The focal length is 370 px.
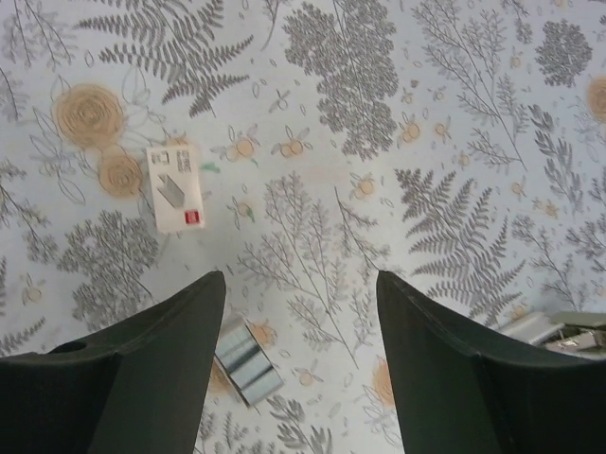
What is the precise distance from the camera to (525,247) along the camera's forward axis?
1.050 feet

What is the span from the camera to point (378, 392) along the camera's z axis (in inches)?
11.35

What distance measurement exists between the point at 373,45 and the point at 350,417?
0.931 feet

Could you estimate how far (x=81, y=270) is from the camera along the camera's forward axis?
234 millimetres

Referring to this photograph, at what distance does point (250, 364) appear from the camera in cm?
25.1

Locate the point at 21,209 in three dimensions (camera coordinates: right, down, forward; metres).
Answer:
(-0.172, -0.013, 0.224)

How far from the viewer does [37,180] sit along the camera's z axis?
0.742 feet

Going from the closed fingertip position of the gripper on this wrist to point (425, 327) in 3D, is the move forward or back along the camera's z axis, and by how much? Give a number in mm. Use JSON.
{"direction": "back", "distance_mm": 60}

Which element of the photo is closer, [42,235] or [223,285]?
[223,285]

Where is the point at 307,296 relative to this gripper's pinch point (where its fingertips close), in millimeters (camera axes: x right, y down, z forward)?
(4, 29, 123)

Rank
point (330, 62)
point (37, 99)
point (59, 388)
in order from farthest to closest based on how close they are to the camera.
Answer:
point (330, 62) > point (37, 99) > point (59, 388)

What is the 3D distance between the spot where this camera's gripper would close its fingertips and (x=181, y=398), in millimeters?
65

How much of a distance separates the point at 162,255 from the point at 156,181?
50 mm

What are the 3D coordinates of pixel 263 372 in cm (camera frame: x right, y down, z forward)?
(-2.7, 9.6, 25.2)

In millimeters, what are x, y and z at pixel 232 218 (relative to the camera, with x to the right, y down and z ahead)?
(-49, -9, 257)

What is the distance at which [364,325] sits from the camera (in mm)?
284

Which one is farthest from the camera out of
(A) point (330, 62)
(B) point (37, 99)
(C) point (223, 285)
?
(A) point (330, 62)

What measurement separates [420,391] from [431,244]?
218mm

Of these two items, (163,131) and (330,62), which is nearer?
(163,131)

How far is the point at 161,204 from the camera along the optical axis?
0.755ft

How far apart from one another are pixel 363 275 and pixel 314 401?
0.329ft

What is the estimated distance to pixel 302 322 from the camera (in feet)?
0.891

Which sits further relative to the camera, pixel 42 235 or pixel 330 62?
pixel 330 62

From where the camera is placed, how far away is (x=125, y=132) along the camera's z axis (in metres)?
0.238

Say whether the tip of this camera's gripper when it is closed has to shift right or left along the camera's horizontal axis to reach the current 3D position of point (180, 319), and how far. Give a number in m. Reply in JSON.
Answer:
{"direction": "left", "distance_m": 0.031}

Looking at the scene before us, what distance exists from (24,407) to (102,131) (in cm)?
22.5

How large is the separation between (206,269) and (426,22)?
253mm
